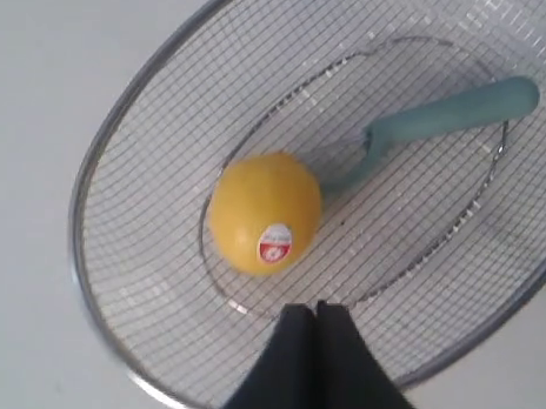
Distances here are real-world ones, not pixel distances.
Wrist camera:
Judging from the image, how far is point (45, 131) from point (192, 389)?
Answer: Just about 18.2 centimeters.
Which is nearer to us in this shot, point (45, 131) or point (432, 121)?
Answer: Point (432, 121) is nearer the lens.
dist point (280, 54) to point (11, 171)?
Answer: Roughly 17.9 centimeters in a straight line.
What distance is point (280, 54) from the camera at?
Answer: Maybe 33.4 centimeters.
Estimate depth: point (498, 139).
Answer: That's 32.8 centimeters.
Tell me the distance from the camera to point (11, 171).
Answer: Close to 36.6 centimeters.
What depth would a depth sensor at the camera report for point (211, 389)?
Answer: 32.7 centimeters from the camera.
